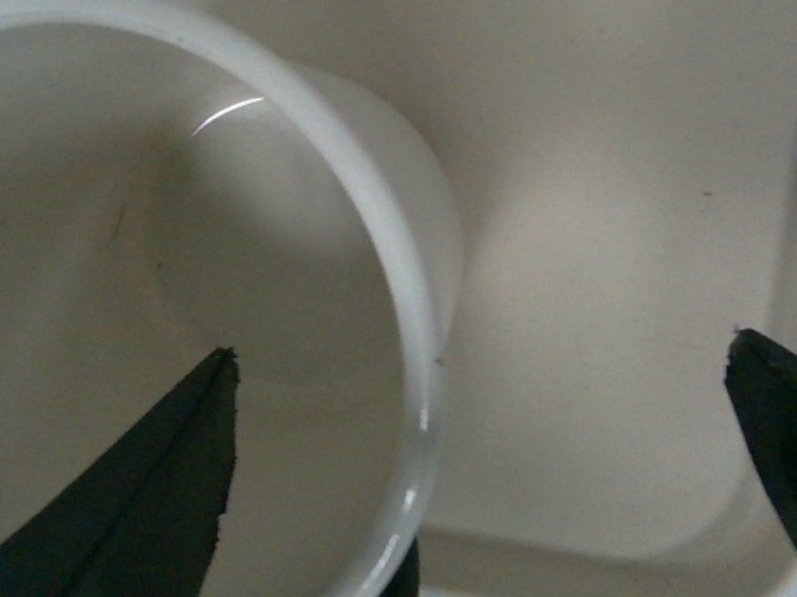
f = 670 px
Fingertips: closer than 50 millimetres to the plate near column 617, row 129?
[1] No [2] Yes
1
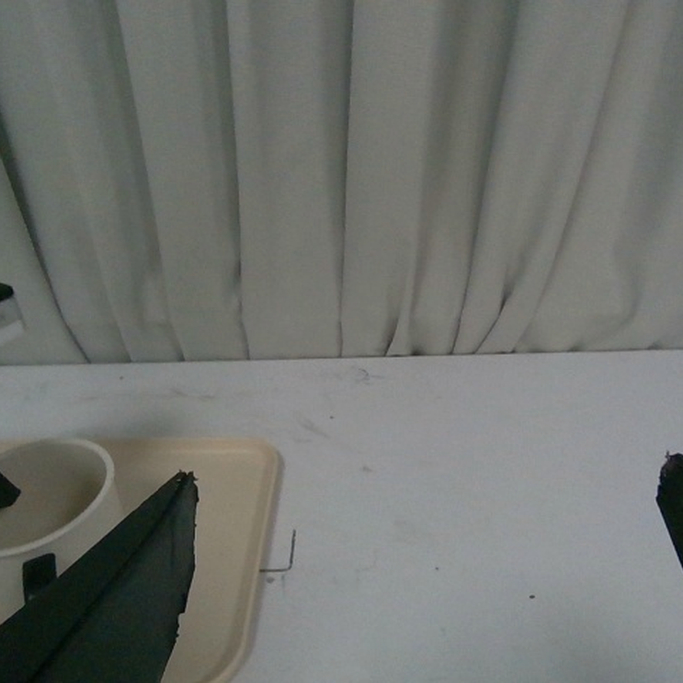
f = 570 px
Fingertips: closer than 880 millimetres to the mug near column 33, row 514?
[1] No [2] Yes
2
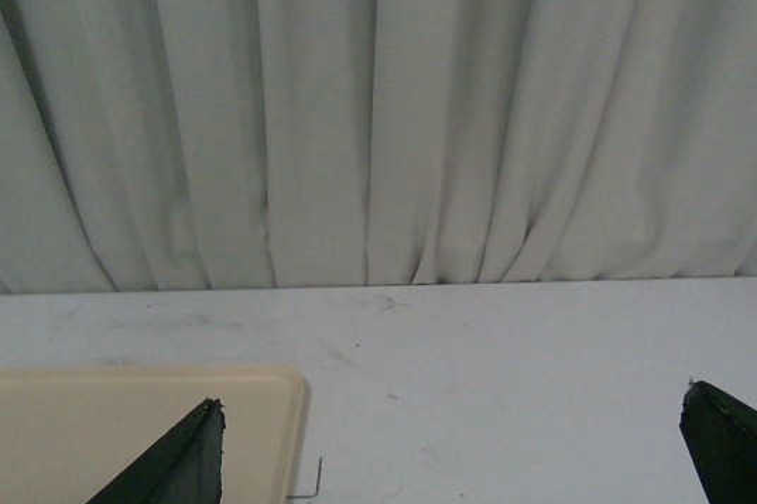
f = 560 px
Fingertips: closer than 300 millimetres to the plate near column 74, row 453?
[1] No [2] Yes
1
